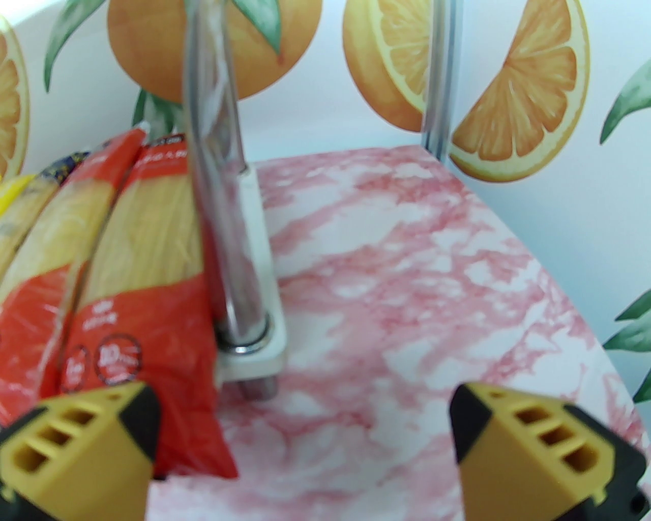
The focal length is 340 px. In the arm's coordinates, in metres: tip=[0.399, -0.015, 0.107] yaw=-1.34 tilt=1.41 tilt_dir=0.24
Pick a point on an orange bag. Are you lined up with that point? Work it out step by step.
Orange bag: at (141, 322)
Spot straight below the gripper: (313, 485)
Offset right in the image ≈ -0.062 m
Offset up in the image ≈ 0.030 m
Image right, in the arm's axes = (cos(yaw), sin(yaw)) = (cos(-1.34), sin(-1.34)) = (0.229, -0.973)
Image up, in the arm's axes = (-sin(yaw), cos(yaw)) = (0.973, 0.229)
Move = offset right × image right + offset up × image up = -0.062 × (0.229, -0.973) + 0.030 × (0.973, 0.229) = (0.015, 0.067) m
New position = tip + move = (0.399, -0.015) + (0.015, 0.067) = (0.414, 0.052) m
Distance to move = √(0.015² + 0.067²) = 0.069 m
Lined up (within 0.02 m)? 0.069 ≥ 0.02, so no
